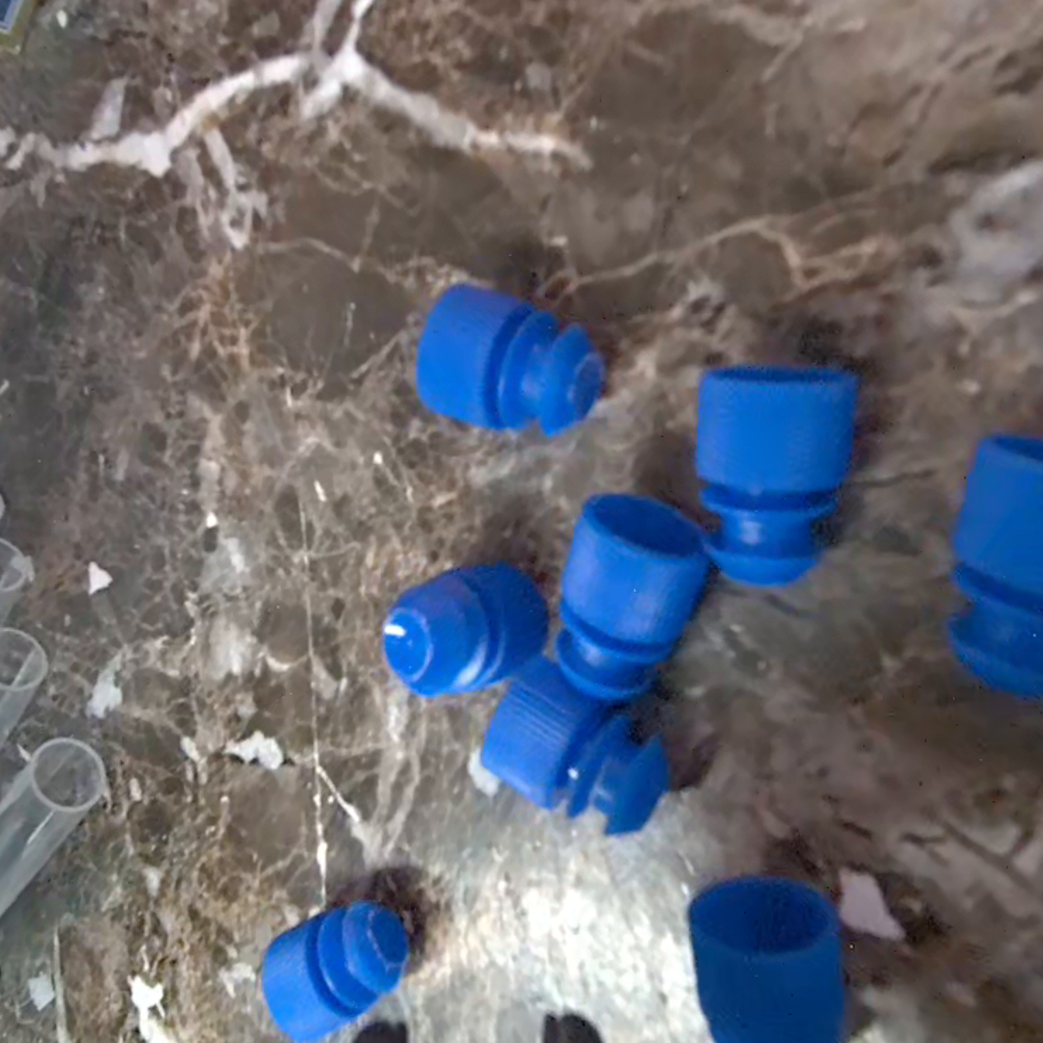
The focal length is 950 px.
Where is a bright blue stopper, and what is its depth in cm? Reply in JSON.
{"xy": [505, 371], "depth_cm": 11.2}
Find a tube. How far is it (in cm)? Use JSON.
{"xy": [55, 793], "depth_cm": 20.5}
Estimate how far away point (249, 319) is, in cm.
15.9
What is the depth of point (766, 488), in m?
0.094
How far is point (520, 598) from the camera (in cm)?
12.4
